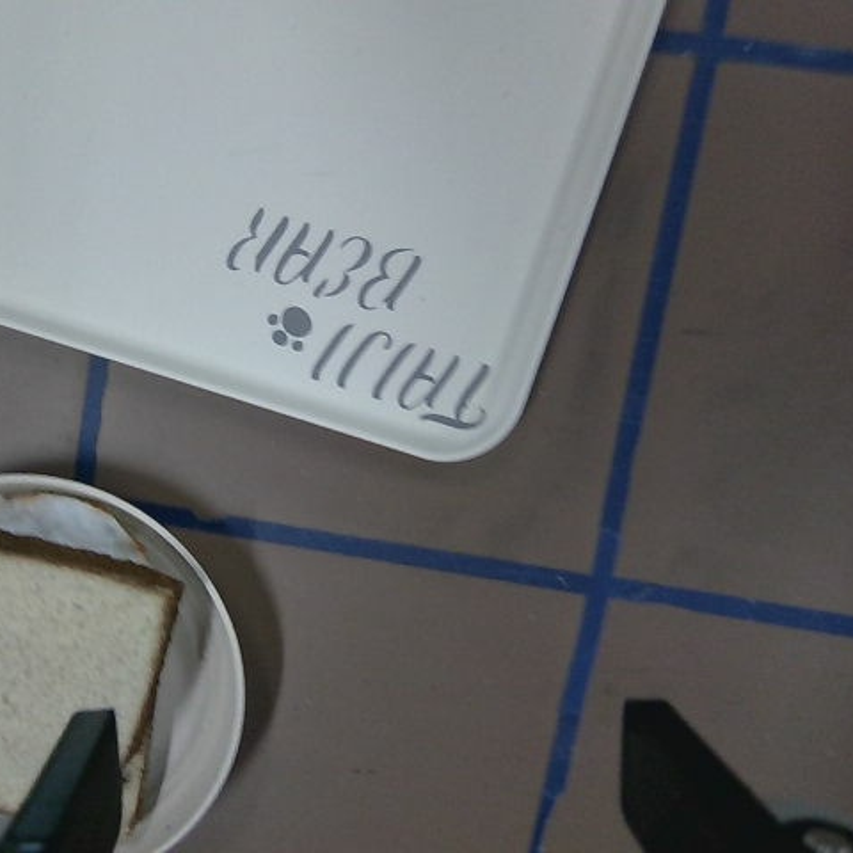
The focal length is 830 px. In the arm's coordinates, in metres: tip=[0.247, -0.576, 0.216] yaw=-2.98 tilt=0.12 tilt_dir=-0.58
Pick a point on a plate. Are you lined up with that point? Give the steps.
Plate: pixel (313, 212)
Spot straight below the gripper: (374, 534)
Gap right in the picture ≈ -0.024 m
Gap up in the picture ≈ 0.148 m
Picture right, in the arm's axes = (cos(yaw), sin(yaw)) = (cos(-2.98), sin(-2.98)) = (-0.987, -0.161)
Picture up, in the arm's axes = (-sin(yaw), cos(yaw)) = (0.161, -0.987)
Move = gap right · picture right + gap up · picture up = -0.024 · (-0.987, -0.161) + 0.148 · (0.161, -0.987) = (0.048, -0.142) m
New position = tip + move = (0.247, -0.576) + (0.048, -0.142) = (0.295, -0.718) m
Distance to move = √(0.048² + (-0.142)²) = 0.150 m
Lined up (within 0.02 m)? 0.150 ≥ 0.02, so no
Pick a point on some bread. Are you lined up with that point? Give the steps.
Bread: pixel (41, 631)
Spot straight below the gripper: (374, 534)
Gap right in the picture ≈ -0.145 m
Gap up in the picture ≈ -0.034 m
Picture right, in the arm's axes = (cos(yaw), sin(yaw)) = (cos(-2.98), sin(-2.98)) = (-0.987, -0.161)
Picture up, in the arm's axes = (-sin(yaw), cos(yaw)) = (0.161, -0.987)
Move = gap right · picture right + gap up · picture up = -0.145 · (-0.987, -0.161) + (-0.034) · (0.161, -0.987) = (0.138, 0.057) m
New position = tip + move = (0.247, -0.576) + (0.138, 0.057) = (0.385, -0.519) m
Distance to move = √(0.138² + 0.057²) = 0.149 m
Lined up (within 0.02 m)? 0.149 ≥ 0.02, so no
